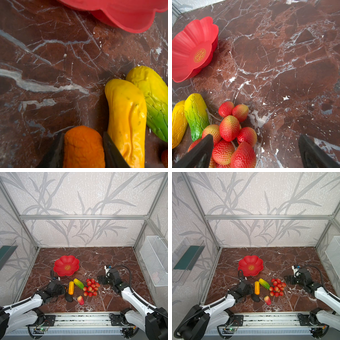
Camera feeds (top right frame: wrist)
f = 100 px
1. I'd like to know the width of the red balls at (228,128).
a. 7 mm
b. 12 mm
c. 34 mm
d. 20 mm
c
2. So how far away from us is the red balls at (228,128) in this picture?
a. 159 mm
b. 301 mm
a
